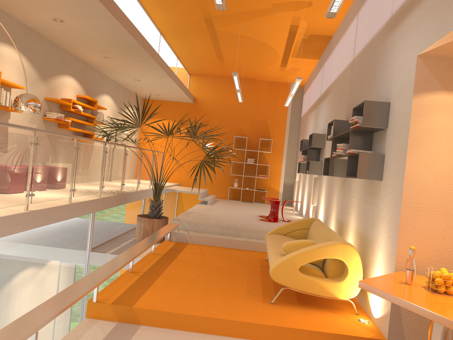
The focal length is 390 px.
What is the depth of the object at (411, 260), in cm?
291.1
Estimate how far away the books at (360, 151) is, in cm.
417.0
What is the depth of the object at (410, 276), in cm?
292.5
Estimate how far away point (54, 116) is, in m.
7.045
